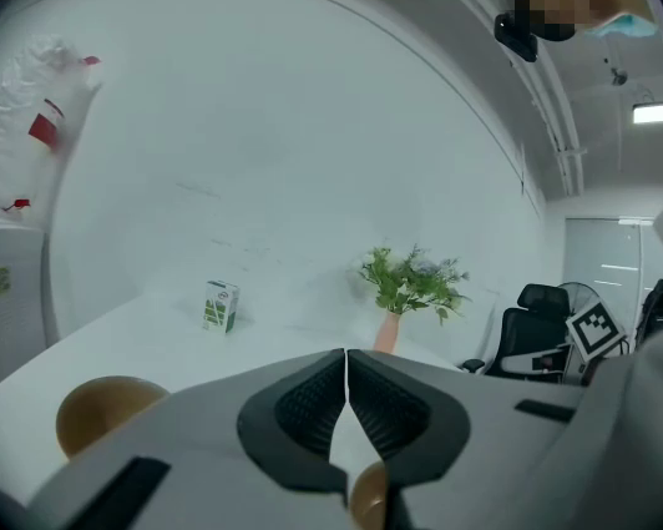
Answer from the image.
What's the camera depth reading for the point at (461, 176)?

Close to 76.9 cm.

Compare the depth of the point at (308, 379) and the point at (244, 282). Which is farther?

The point at (244, 282) is the more distant one.

For this image, is the point at (171, 304) less than 26 cm away from the camera? Reply YES or NO.

NO

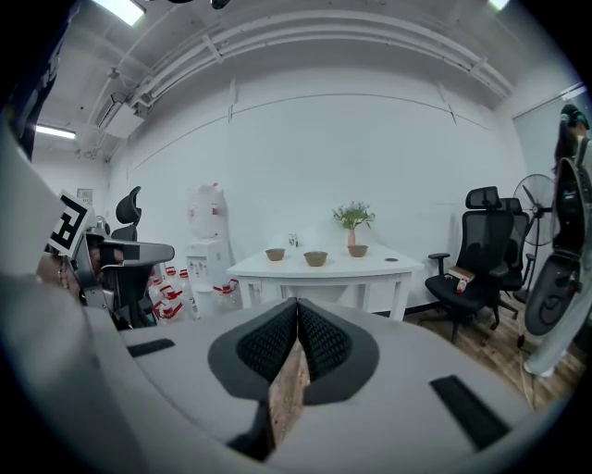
What's the camera depth reading for the point at (330, 242)?

Close to 112.2 cm.

Compare the depth of the point at (180, 277) and the point at (207, 252). Which is farther?

The point at (180, 277) is the more distant one.

For this image, is the point at (410, 253) less than 200 cm away from the camera? Reply YES or NO.

YES

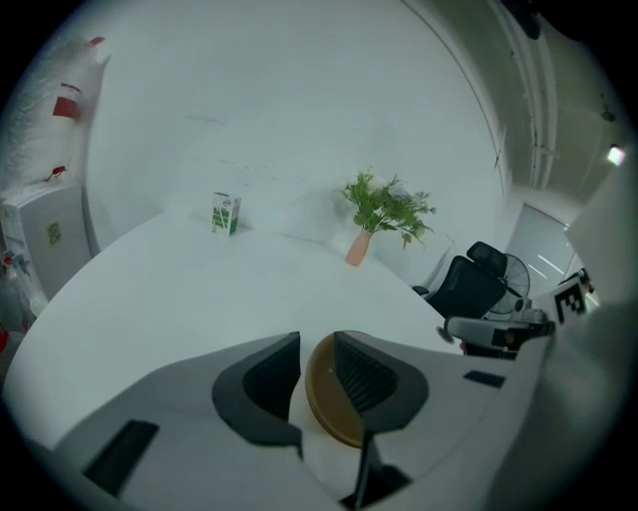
What's the camera depth reading for the point at (260, 230)?

Close to 50.4 cm.

Compare the depth of the point at (328, 187) and the point at (270, 127). Which is farther?

The point at (328, 187) is the more distant one.

For this image, is the point at (193, 161) less than 16 cm away from the camera? Reply YES or NO.

NO

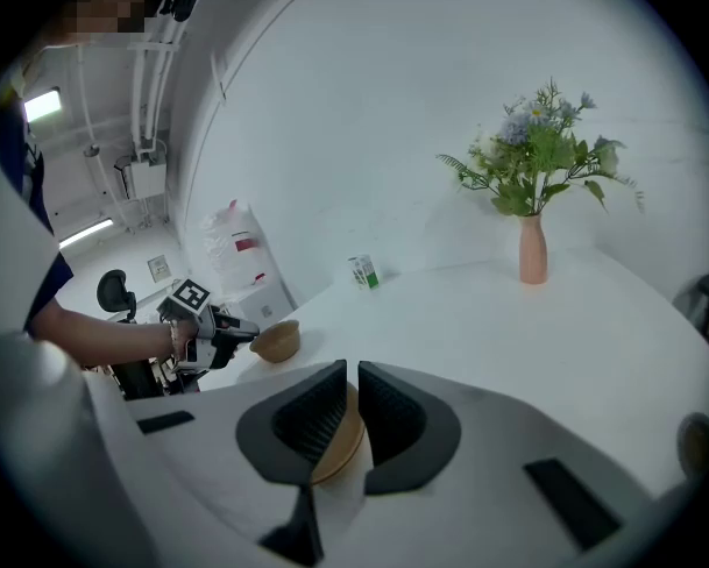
What's the camera depth reading for the point at (295, 293)?

Close to 100.3 cm.

Compare the depth of the point at (255, 215) and the point at (455, 338). Which is farther?

The point at (255, 215) is the more distant one.

For this image, is the point at (491, 334) less than 30 cm away from the camera? Reply YES or NO.

YES

